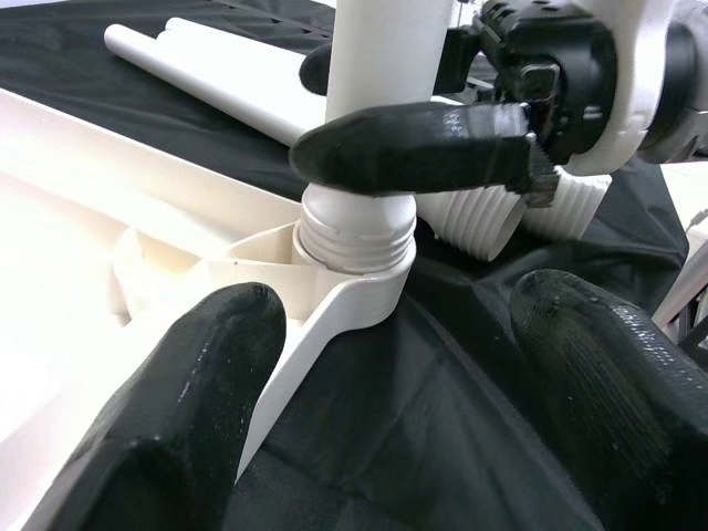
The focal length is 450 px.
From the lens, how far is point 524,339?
0.09 meters

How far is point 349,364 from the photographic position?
0.19m

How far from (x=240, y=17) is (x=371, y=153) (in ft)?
1.69

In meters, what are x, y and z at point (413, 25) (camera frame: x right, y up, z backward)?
(0.019, 0.077, -0.144)

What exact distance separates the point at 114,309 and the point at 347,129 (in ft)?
0.43

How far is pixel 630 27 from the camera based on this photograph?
12.7 centimetres

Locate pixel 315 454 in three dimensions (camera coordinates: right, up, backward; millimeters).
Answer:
(-14, -67, -156)

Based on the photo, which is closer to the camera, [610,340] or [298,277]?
[610,340]

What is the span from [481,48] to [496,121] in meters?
0.06

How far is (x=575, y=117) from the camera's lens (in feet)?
0.46

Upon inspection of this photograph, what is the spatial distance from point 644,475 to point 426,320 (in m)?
0.15

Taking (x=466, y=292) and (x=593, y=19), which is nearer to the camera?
(x=593, y=19)

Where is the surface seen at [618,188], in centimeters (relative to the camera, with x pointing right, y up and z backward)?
(19.6, 5.6, -32.7)

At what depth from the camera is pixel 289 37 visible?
50.6 cm

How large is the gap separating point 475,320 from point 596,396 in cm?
14.1

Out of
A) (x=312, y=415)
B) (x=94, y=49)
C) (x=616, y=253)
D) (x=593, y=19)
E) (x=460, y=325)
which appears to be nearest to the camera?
(x=593, y=19)

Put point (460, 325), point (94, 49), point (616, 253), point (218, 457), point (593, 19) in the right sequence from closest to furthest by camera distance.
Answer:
point (218, 457) < point (593, 19) < point (460, 325) < point (616, 253) < point (94, 49)

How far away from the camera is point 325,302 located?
171 mm

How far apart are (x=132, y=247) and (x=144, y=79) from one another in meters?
0.24

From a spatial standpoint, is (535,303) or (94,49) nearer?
(535,303)

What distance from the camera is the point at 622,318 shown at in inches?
2.75

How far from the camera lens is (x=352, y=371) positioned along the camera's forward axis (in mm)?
186

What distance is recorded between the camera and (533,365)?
0.288 feet
